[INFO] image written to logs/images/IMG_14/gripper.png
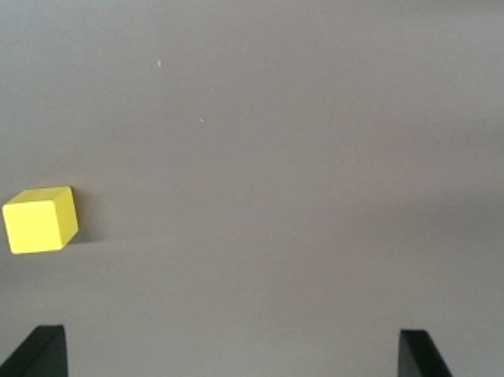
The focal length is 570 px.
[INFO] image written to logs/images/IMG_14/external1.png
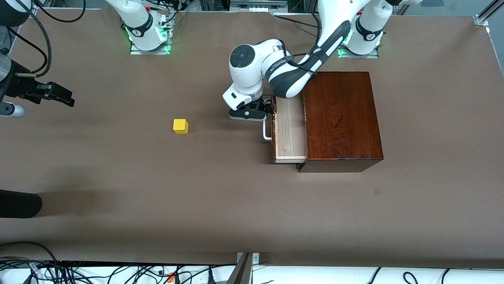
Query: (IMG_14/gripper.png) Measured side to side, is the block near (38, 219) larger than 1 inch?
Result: yes
